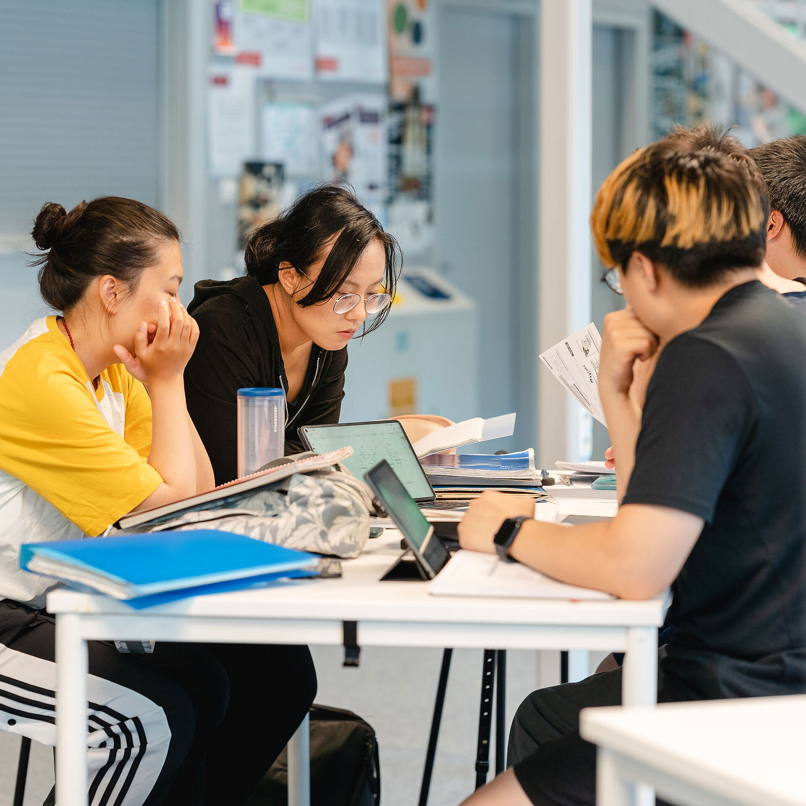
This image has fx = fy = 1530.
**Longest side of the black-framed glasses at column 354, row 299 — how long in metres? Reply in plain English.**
My estimate is 0.16m.

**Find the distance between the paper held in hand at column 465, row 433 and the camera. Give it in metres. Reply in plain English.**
It's 2.46m away.

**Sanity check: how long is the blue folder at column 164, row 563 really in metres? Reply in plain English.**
0.37m.

